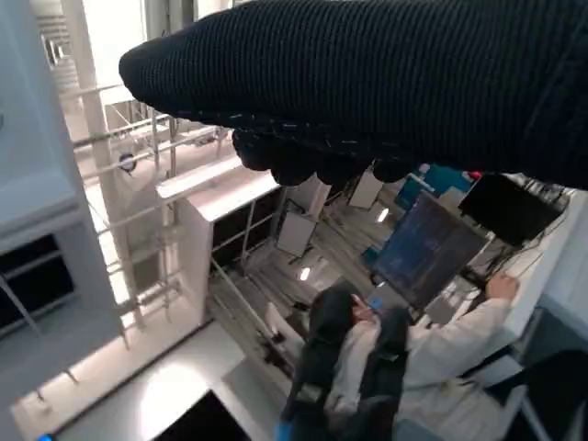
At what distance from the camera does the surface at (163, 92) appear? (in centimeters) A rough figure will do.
The camera is 8 centimeters from the surface at (163, 92).
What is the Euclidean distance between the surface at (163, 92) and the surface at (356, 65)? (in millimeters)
approx 42 millimeters
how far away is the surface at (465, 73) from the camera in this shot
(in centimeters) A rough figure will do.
Roughly 5 centimeters from the viewpoint.
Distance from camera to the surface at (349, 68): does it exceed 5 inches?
No.
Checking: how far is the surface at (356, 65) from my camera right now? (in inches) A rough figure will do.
Around 2 inches.
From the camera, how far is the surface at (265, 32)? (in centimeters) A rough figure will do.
It's roughly 6 centimeters from the lens.
